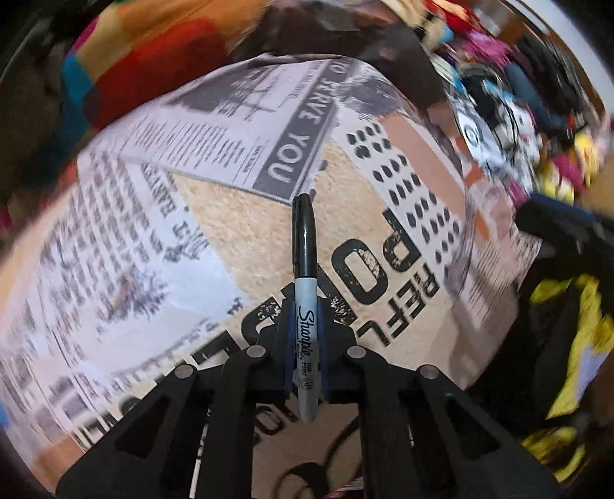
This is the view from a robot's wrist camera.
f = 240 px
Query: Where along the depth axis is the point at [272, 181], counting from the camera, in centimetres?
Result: 14 centimetres
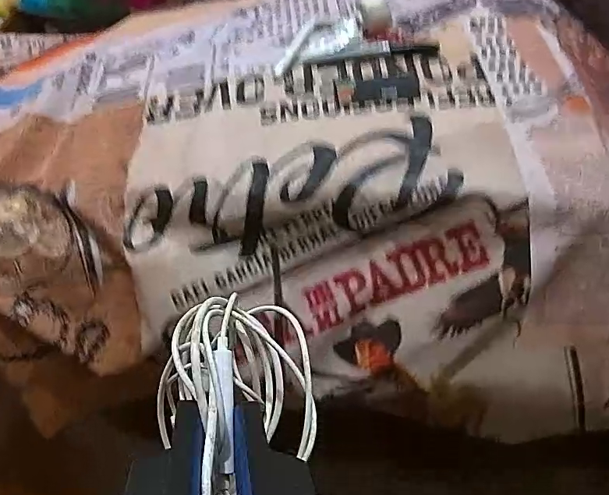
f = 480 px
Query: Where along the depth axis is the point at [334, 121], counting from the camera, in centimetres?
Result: 40 centimetres
